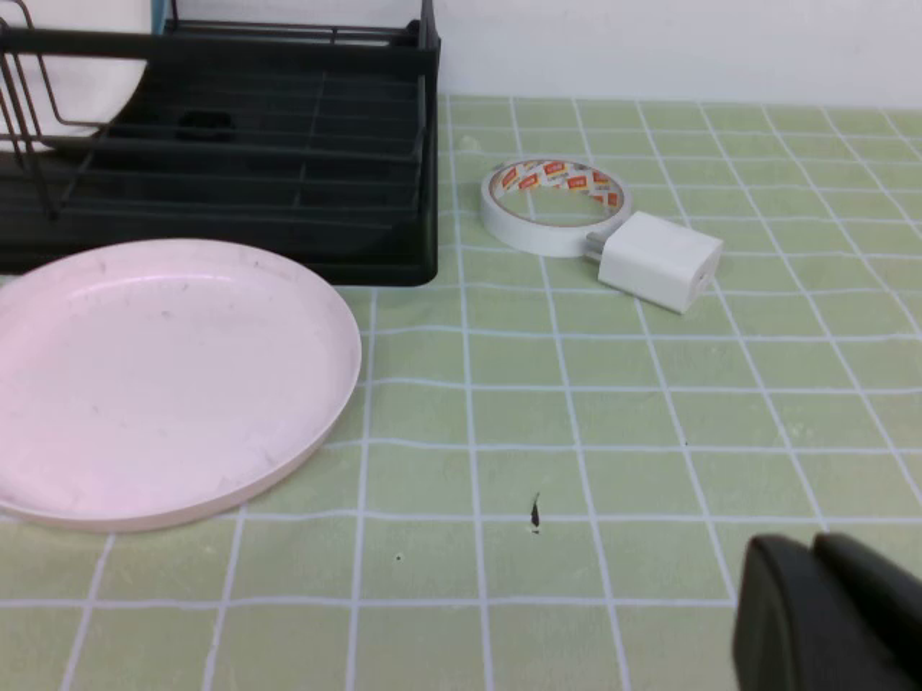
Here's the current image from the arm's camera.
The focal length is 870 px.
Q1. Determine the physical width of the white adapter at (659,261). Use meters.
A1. roughly 0.046 meters

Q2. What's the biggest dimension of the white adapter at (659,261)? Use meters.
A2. 0.071 meters or so.

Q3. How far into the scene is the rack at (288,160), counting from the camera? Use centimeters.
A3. Roughly 50.9 centimeters from the viewpoint.

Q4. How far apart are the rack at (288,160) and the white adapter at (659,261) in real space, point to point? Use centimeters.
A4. That's roughly 21.9 centimeters.

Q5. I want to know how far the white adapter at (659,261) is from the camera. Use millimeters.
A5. It's roughly 459 millimeters from the lens.

